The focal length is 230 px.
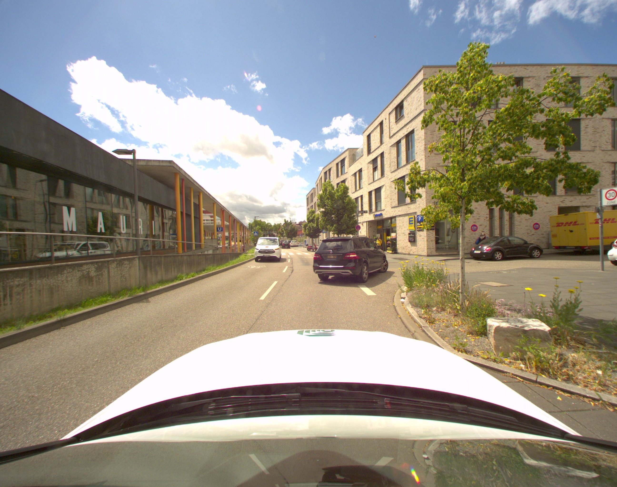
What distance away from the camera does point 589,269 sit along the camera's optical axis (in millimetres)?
8817

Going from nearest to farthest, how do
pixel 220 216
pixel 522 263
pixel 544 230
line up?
1. pixel 522 263
2. pixel 544 230
3. pixel 220 216

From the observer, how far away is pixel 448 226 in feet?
59.3

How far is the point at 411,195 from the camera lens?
4.12 m

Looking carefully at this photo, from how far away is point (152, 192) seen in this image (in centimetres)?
1365

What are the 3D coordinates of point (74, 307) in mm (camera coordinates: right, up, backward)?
(-5312, -1432, -5144)

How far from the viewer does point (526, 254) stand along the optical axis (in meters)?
14.1

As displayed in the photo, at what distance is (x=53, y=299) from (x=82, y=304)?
553 millimetres

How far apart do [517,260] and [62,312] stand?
19.1 m

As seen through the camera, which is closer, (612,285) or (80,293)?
(80,293)

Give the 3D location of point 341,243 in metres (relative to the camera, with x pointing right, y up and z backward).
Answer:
(1.03, -0.05, -8.25)

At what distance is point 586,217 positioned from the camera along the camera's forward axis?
14.1m

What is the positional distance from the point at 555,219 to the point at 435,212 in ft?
56.1

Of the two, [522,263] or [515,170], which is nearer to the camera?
[515,170]

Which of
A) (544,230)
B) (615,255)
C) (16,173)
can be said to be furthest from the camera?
(544,230)

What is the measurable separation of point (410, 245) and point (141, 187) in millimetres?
19399

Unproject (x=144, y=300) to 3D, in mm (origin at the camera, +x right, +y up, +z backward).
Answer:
(-4407, -1513, -6055)

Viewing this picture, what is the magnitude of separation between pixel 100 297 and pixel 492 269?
1457cm

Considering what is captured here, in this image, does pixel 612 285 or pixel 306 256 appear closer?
pixel 612 285

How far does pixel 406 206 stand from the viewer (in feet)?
66.2

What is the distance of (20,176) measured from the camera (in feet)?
25.6

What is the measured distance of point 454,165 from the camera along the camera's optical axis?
12.5 ft

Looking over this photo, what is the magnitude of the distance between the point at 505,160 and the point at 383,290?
14.4ft
